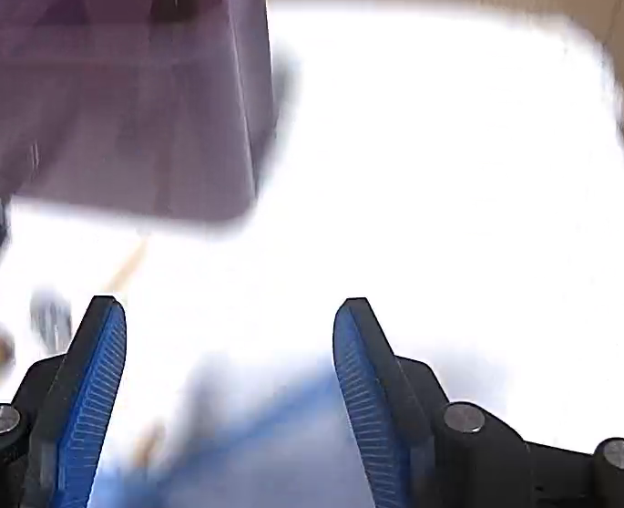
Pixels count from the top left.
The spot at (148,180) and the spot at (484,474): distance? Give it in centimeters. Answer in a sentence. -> The segment joining the spot at (148,180) and the spot at (484,474) has a length of 18.7 cm.
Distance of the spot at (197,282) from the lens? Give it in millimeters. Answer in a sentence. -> From the viewpoint of this photo, the spot at (197,282) is 235 mm away.
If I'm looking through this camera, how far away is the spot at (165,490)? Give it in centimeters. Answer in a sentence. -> The spot at (165,490) is at a depth of 18.5 cm.
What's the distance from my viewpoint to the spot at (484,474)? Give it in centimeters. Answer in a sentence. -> The depth of the spot at (484,474) is 7.1 cm.
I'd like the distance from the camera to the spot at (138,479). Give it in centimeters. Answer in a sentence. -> The spot at (138,479) is at a depth of 18.7 cm.
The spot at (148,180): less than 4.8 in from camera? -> Nope.
